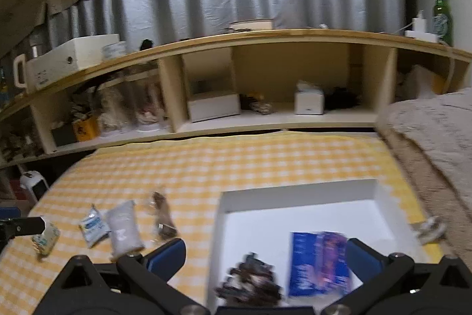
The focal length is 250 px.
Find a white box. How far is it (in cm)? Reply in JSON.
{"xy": [209, 104], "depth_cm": 79.9}
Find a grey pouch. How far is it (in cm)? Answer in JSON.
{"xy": [126, 239], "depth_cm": 41.4}
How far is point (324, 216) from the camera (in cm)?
46.1
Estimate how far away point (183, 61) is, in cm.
73.5
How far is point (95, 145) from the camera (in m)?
0.779
